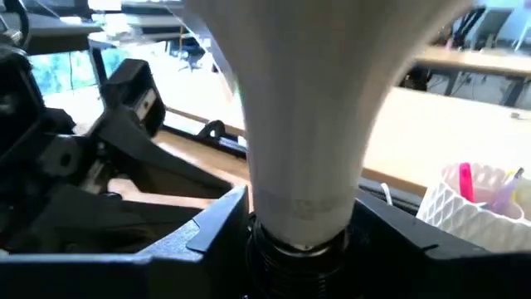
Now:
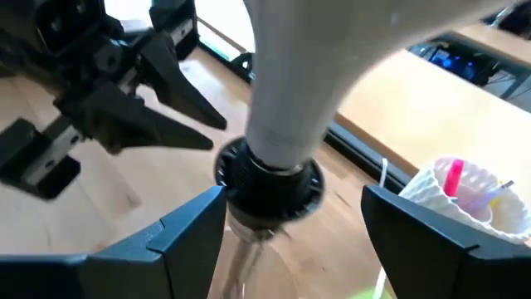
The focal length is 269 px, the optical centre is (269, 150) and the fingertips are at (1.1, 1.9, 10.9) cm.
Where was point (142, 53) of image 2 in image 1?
[104, 139]
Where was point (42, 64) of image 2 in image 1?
out of view
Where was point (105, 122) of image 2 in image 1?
[75, 240]
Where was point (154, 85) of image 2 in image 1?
[129, 175]
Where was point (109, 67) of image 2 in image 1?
[64, 169]
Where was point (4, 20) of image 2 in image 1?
out of view
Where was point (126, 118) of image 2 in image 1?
[102, 223]
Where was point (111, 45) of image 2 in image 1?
[61, 140]
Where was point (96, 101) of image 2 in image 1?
[52, 219]
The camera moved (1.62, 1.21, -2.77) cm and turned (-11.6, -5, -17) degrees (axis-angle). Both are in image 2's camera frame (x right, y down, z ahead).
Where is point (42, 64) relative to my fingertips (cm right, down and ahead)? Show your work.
Match in image 1: out of view, so can't triangulate
Depth by eye ≈ 15.9 cm
Right of the camera ≈ -13.6 cm
Down from the camera ≈ -5.2 cm
Offset = (right, down, depth) − fingertips = (-13.6, -5.2, 15.9) − (1.1, 1.9, 10.9) = (-14.7, -7.1, 5.0) cm
Would the fingertips close on that exact spot? no
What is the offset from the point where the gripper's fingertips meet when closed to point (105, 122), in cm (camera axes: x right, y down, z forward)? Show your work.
Match in image 1: (75, 240)
Lens distortion: small
With the camera's turn undone = (75, 240) rotated by (11.6, 5, 17) degrees = (104, 128)
Shift in y = 128 − 122 = 6 px, too small to triangulate
Depth by eye ≈ 16.6 cm
Right of the camera = (x − centre x) × depth / focal length = (105 − 269) × 16.6 / 269 = -10.1 cm
Down from the camera = (y − centre y) × depth / focal length = (122 − 150) × 16.6 / 269 = -1.7 cm
Offset = (right, down, depth) − fingertips = (-10.1, -1.7, 16.6) − (1.1, 1.9, 10.9) = (-11.2, -3.6, 5.7) cm
Would the fingertips close on that exact spot? no
